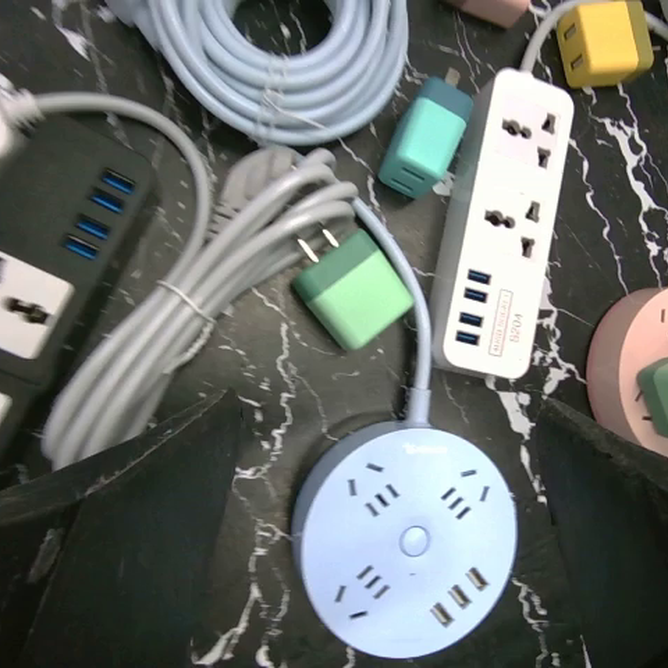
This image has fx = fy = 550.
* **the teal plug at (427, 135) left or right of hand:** right
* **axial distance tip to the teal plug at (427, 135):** 6.1 inches
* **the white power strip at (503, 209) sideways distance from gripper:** 2.2 inches to the right
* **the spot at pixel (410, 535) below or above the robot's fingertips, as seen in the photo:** below
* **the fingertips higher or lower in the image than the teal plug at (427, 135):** lower
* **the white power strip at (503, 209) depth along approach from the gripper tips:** 5.8 inches
